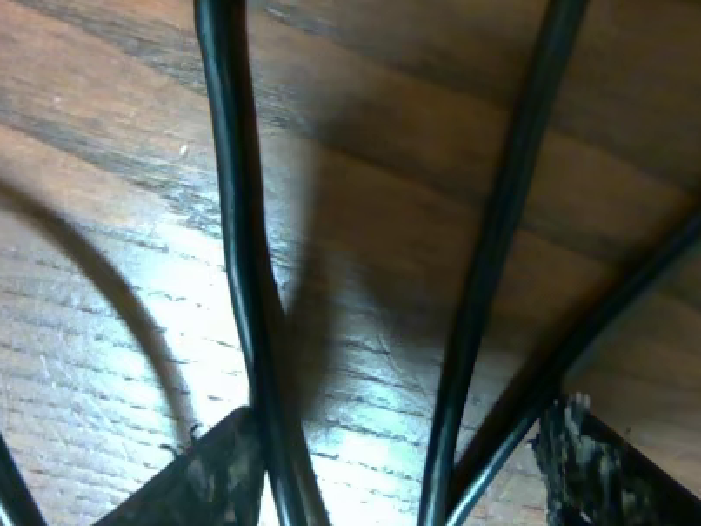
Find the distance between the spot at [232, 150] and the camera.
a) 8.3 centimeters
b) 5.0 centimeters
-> a) 8.3 centimeters
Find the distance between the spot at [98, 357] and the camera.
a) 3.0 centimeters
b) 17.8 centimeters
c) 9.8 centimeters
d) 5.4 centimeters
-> c) 9.8 centimeters
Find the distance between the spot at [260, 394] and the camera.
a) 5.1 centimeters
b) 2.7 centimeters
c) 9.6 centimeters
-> c) 9.6 centimeters
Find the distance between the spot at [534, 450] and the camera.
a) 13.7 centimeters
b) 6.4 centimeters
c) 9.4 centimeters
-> c) 9.4 centimeters
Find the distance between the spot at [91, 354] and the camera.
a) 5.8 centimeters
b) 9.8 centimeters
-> b) 9.8 centimeters
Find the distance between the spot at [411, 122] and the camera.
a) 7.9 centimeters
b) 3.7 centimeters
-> a) 7.9 centimeters
